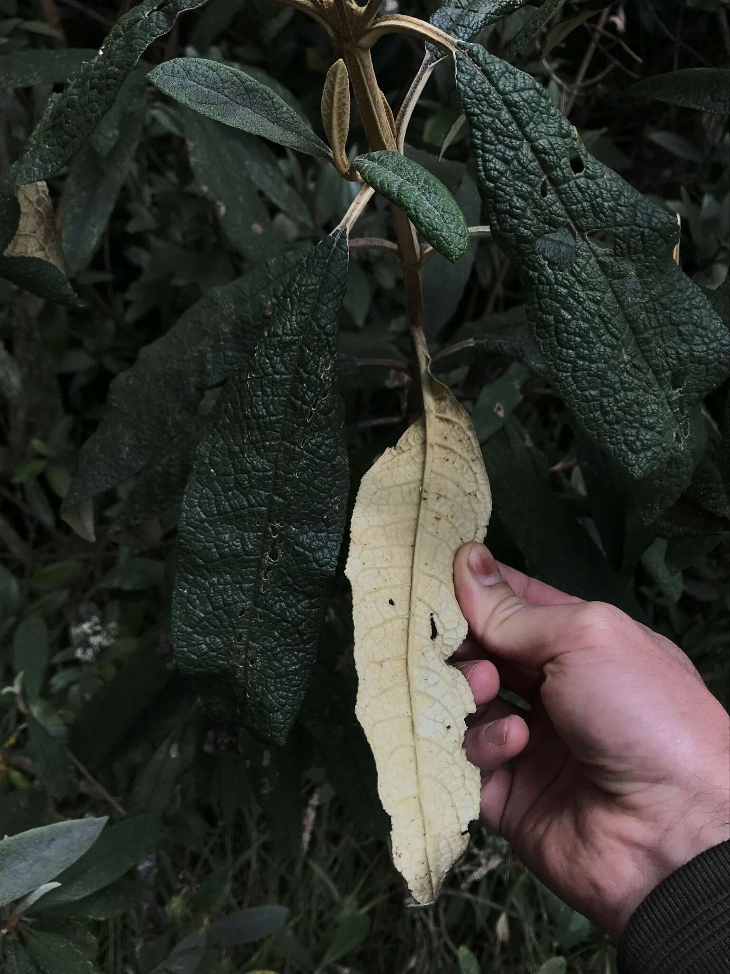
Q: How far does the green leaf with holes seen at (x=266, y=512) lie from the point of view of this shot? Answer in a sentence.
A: The green leaf with holes seen at (x=266, y=512) sits about 0.406 m away.
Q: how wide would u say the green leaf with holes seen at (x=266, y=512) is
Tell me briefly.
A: Close to 0.069 m.
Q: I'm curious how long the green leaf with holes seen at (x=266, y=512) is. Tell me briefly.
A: Approximately 0.210 m.
